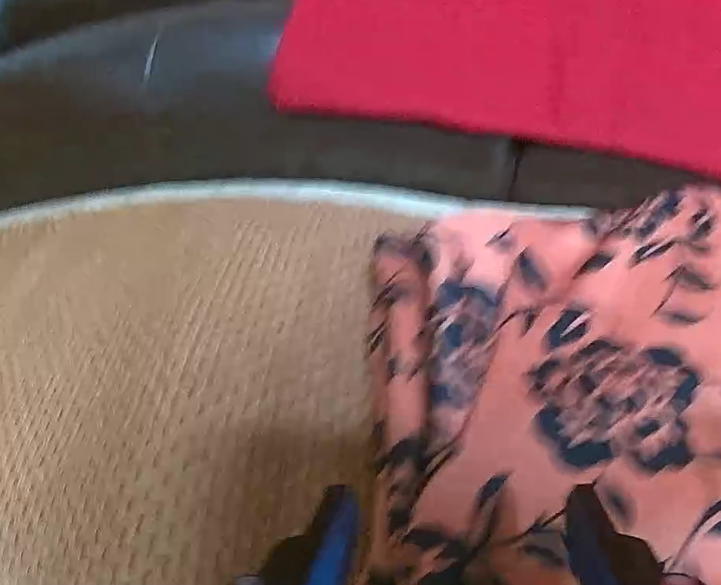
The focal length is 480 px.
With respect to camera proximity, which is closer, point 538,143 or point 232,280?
point 232,280

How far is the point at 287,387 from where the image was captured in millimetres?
220

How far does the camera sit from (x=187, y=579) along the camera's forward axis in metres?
0.153

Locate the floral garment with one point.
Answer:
[584,459]

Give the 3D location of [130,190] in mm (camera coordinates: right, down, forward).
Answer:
(-219, -101, 413)

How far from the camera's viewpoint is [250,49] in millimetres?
371

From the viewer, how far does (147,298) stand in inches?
10.43

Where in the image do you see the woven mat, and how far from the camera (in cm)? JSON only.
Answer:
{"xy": [91, 397], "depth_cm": 21.3}

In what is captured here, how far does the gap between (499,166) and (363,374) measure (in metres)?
0.254

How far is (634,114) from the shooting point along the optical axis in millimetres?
355

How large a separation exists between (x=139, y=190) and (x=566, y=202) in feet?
1.288

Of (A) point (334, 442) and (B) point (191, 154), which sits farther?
(B) point (191, 154)

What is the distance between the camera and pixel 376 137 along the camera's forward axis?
15.38 inches

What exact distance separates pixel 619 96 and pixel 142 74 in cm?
42.2

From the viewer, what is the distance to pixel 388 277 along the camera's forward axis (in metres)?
0.255

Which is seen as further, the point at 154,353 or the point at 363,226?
the point at 363,226

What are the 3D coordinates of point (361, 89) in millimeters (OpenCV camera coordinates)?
(-5, -166, 373)

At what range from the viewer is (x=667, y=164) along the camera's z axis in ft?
1.203

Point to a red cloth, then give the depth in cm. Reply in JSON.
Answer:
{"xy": [602, 4], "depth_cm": 32.9}

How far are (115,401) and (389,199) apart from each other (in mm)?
260
